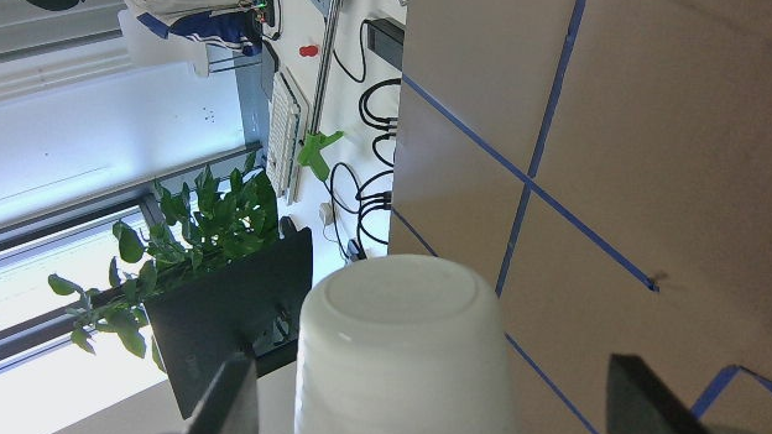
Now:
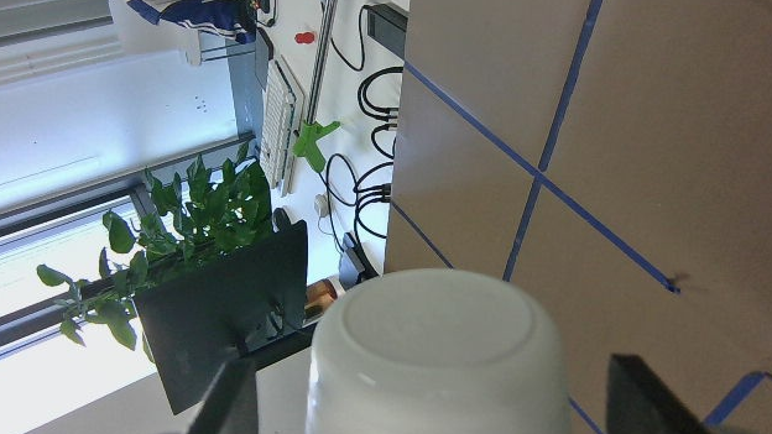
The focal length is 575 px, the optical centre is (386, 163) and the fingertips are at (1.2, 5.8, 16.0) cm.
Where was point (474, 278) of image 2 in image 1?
[436, 261]
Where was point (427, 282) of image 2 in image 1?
[397, 264]
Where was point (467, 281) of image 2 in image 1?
[429, 263]
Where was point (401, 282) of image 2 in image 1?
[376, 264]
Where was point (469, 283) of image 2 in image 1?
[431, 264]
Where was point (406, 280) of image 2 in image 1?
[380, 262]
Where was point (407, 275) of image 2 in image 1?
[382, 259]
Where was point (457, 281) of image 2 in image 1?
[421, 263]
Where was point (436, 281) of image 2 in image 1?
[404, 263]
